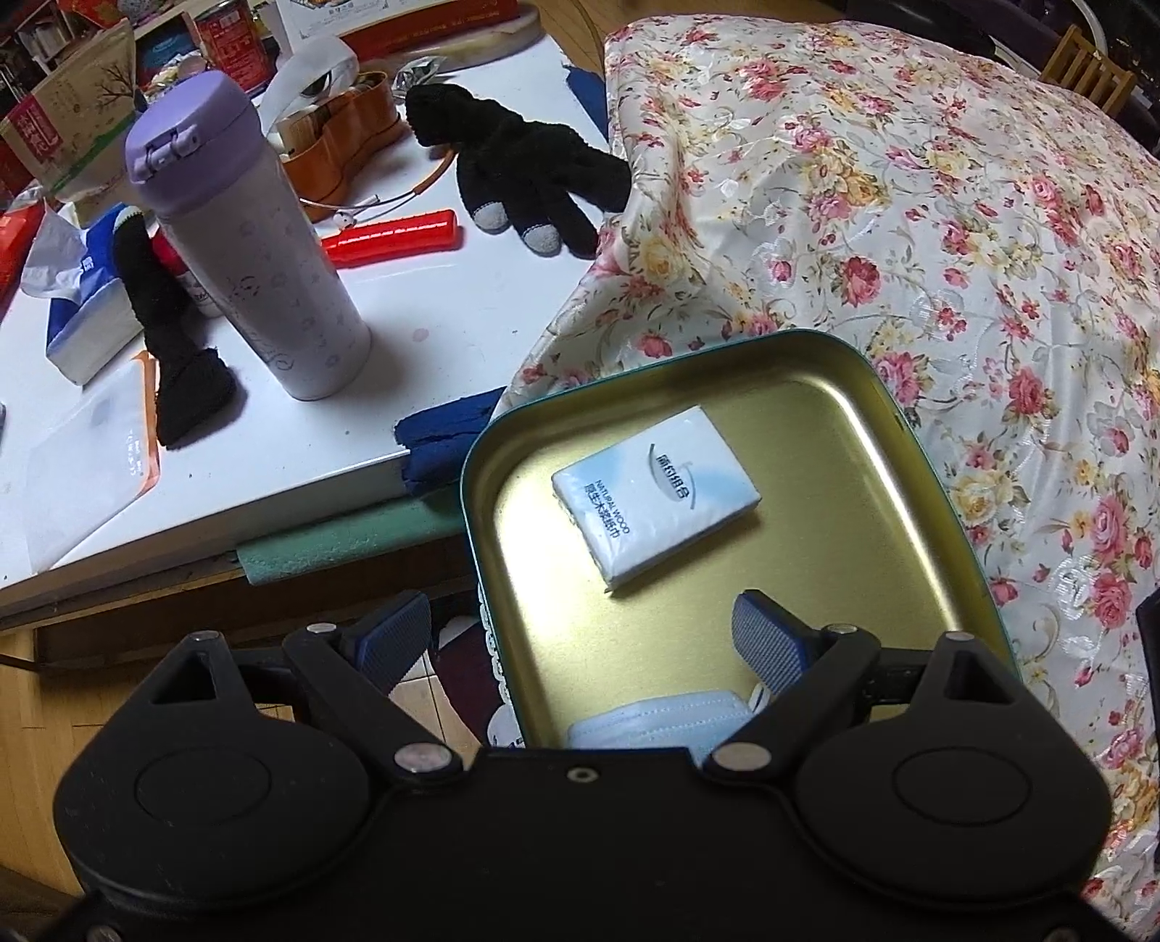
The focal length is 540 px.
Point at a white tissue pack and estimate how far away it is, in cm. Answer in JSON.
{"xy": [656, 495], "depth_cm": 20.9}
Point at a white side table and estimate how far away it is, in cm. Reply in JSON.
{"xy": [450, 311], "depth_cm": 29.7}
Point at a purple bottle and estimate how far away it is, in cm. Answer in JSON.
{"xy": [246, 240], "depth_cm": 17.3}
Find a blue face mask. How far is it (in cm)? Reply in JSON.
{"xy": [652, 729], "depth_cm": 16.7}
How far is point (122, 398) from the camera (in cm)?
28.0
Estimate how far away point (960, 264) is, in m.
0.208
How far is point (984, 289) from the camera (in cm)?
20.1
